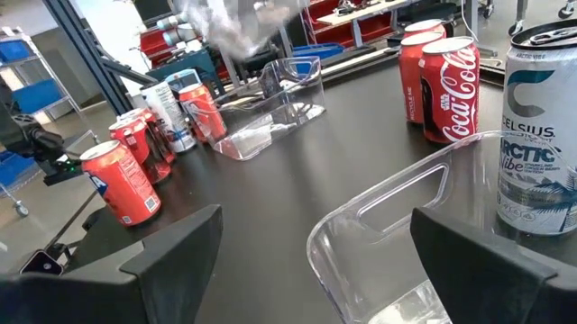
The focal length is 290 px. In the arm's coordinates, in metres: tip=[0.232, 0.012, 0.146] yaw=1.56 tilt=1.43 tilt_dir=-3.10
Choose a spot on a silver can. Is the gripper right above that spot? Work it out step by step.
Silver can: at (537, 189)
Where the gripper would land: below the image
Gap right in the image ≈ 0.152 m
Gap up in the image ≈ 0.094 m
Image right, in the arm's axes = (cos(yaw), sin(yaw)) = (cos(1.56), sin(1.56)) = (0.011, 1.000)
Image up, in the arm's axes = (-sin(yaw), cos(yaw)) = (-1.000, 0.011)
Move = gap right * image right + gap up * image up = 0.152 * (0.011, 1.000) + 0.094 * (-1.000, 0.011) = (-0.092, 0.153) m
Target = tip + move = (0.232, 0.012) + (-0.092, 0.153) = (0.140, 0.165) m
Length of the move = sqrt((-0.092)^2 + 0.153^2) = 0.179 m
Lined up (within 0.02 m)? 0.179 >= 0.02, so no
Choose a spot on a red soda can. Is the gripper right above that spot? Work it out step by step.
Red soda can: at (413, 43)
Where the gripper would land: below the image
Gap right in the image ≈ 0.155 m
Gap up in the image ≈ 0.330 m
Image right, in the arm's axes = (cos(yaw), sin(yaw)) = (cos(1.56), sin(1.56)) = (0.011, 1.000)
Image up, in the arm's axes = (-sin(yaw), cos(yaw)) = (-1.000, 0.011)
Move = gap right * image right + gap up * image up = 0.155 * (0.011, 1.000) + 0.330 * (-1.000, 0.011) = (-0.328, 0.159) m
Target = tip + move = (0.232, 0.012) + (-0.328, 0.159) = (-0.096, 0.171) m
Length of the move = sqrt((-0.328)^2 + 0.159^2) = 0.365 m
Lined up (within 0.02 m)? 0.365 >= 0.02, so no
